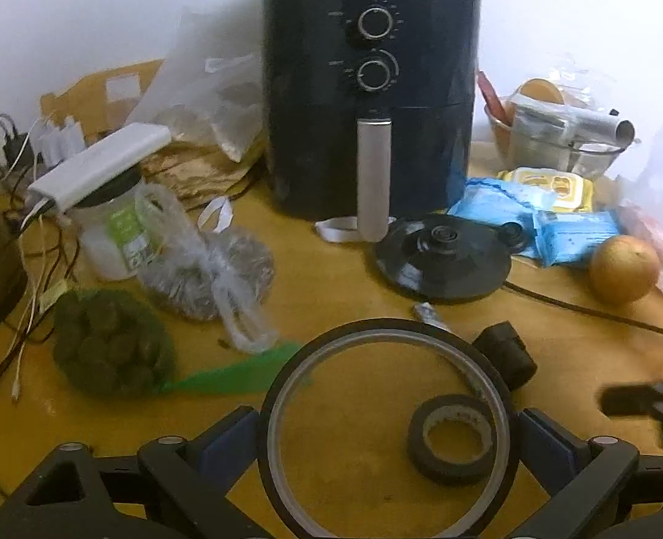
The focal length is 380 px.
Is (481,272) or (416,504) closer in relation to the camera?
(416,504)

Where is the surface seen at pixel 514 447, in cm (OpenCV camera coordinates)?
(5.9, 5.9, 10.5)

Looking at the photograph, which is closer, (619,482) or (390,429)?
(619,482)

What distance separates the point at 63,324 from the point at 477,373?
0.28 meters

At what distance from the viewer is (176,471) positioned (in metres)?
0.08

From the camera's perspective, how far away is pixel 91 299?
0.835ft

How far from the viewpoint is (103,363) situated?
9.19 inches

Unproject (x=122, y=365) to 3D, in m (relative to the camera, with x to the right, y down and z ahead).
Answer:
(-0.157, 0.065, 0.243)

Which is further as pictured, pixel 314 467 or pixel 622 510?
pixel 314 467

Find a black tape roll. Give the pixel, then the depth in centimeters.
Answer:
(452, 439), 20.9 centimeters

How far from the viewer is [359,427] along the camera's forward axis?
0.23 m

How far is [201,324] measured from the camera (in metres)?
0.31

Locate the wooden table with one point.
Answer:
[577,367]

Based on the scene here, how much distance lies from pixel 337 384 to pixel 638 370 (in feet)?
0.77

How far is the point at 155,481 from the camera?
72 mm

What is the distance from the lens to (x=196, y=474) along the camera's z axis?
7.5cm

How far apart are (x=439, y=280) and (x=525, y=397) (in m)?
0.12

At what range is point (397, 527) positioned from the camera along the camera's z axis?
176 mm
